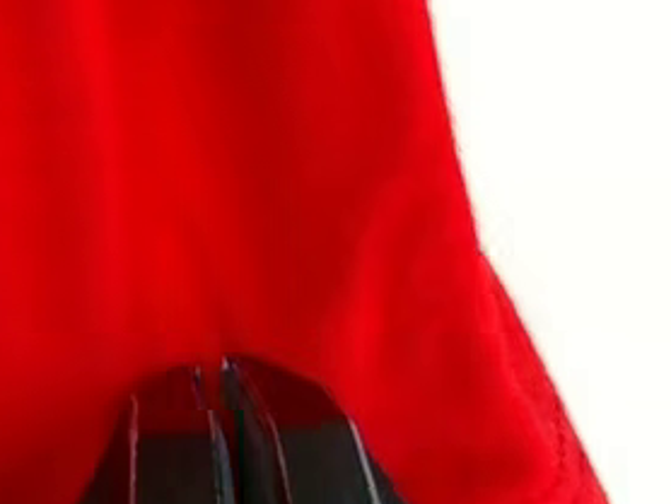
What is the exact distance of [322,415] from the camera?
0.07 metres

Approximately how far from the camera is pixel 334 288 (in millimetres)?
100

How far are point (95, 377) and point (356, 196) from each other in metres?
0.03

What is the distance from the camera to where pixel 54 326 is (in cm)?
8.9

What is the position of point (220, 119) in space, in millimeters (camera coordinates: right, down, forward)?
(-13, -14, 102)

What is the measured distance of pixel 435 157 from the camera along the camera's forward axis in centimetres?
10.6

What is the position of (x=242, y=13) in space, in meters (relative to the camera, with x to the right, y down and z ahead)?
(-0.010, -0.026, 0.103)

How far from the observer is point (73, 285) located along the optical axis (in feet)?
0.30

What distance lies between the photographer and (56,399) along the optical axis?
0.286 feet

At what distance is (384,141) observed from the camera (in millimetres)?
103

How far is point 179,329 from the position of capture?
3.76 inches

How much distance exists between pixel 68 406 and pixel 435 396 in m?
0.04

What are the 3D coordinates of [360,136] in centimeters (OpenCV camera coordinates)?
(0.2, -1.2, 10.3)

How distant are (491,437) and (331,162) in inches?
1.32

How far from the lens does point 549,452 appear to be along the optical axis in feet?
0.35

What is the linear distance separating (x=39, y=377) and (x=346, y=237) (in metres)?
0.04
